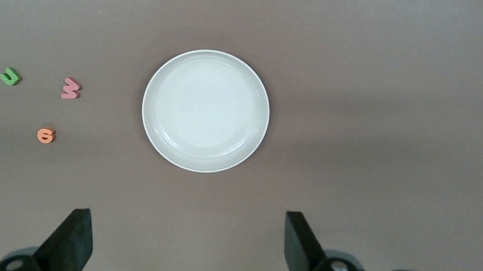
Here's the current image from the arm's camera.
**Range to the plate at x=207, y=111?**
53.3 cm.

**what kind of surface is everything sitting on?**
a plain grayish-brown surface

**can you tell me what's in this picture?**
a round white plate sits on a plain surface with three small colorful letter or number shapes to its left and dark gripper fingers at the bottom edge.

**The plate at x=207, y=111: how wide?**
19.9 cm.

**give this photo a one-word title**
plate

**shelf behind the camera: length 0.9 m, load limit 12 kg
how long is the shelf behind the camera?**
the shelf behind the camera is 0.9 m long.

